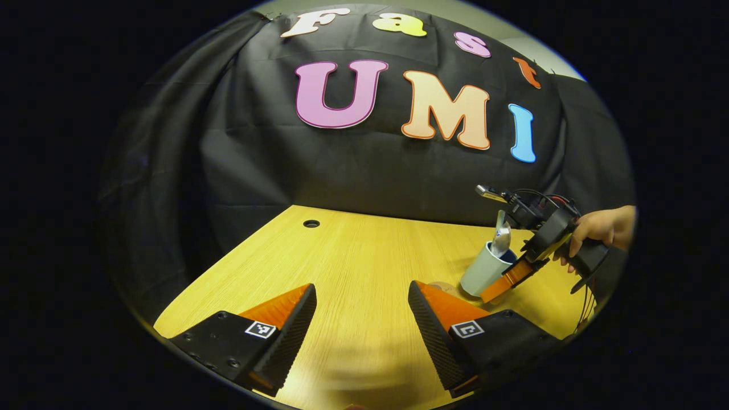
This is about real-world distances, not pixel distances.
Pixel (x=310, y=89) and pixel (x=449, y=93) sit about 46.6 centimeters from each other.
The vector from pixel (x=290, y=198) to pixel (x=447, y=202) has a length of 59.6 centimeters.
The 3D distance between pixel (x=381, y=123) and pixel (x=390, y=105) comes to 8.0 centimeters.
